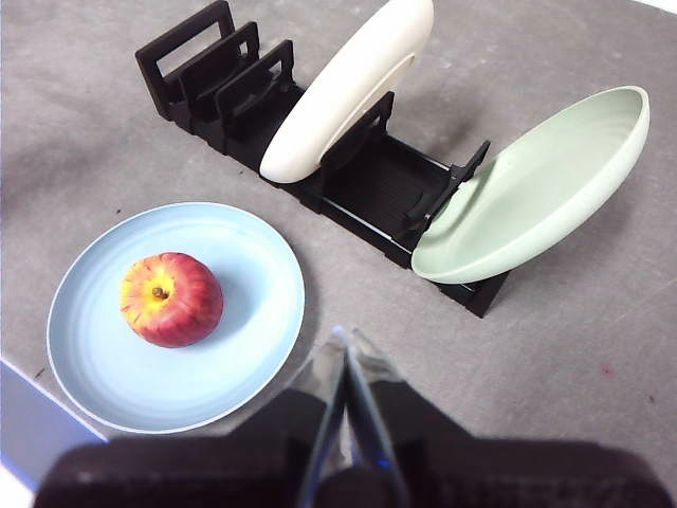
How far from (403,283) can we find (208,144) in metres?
0.253

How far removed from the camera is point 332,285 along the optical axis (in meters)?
0.422

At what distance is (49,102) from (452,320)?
493mm

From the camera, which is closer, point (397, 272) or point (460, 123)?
point (397, 272)

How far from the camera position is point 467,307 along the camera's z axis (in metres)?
0.407

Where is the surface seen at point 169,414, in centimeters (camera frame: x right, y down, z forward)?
(-13.1, 11.9, 35.3)

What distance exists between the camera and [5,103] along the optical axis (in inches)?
20.86

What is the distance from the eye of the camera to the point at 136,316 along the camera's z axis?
0.338 m

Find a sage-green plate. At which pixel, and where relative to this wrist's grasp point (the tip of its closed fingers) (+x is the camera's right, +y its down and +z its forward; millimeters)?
[540, 191], offset (154, -75, 248)

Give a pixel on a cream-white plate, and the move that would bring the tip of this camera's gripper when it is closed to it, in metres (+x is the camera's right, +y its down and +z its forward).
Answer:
[349,89], offset (0.002, -0.131, 0.174)

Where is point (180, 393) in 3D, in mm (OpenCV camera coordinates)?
(-127, 107, 364)

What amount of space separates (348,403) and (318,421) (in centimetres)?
3.2

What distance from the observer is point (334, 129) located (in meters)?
0.337

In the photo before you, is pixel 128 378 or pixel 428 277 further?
pixel 128 378

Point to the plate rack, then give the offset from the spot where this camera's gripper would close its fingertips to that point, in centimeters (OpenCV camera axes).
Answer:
(363, 140), offset (1.6, -13.3, 32.2)

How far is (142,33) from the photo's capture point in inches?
23.50

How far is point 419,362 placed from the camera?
386mm

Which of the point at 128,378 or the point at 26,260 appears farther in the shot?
the point at 26,260

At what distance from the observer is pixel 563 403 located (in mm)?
371

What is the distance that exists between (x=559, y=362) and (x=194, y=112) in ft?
1.349
